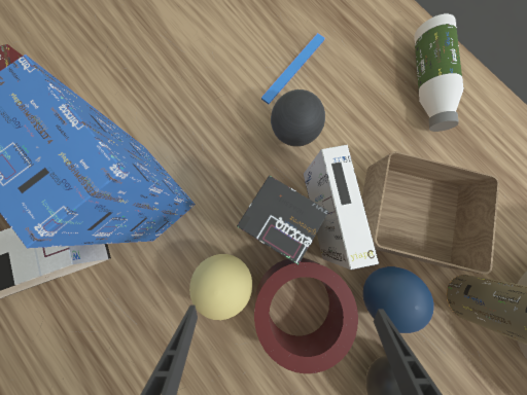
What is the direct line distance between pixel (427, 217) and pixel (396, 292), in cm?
12.9

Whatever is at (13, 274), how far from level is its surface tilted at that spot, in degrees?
0

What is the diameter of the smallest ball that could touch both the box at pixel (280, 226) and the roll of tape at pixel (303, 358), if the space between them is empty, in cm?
0.5

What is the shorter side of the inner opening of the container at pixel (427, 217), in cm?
10.6

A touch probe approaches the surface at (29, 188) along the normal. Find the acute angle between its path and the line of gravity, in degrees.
0

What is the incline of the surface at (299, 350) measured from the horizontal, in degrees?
89

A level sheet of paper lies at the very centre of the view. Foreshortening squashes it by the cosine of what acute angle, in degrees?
9

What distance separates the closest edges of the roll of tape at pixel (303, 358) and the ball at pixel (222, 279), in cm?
0.7

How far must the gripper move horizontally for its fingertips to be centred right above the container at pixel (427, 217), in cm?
19.3

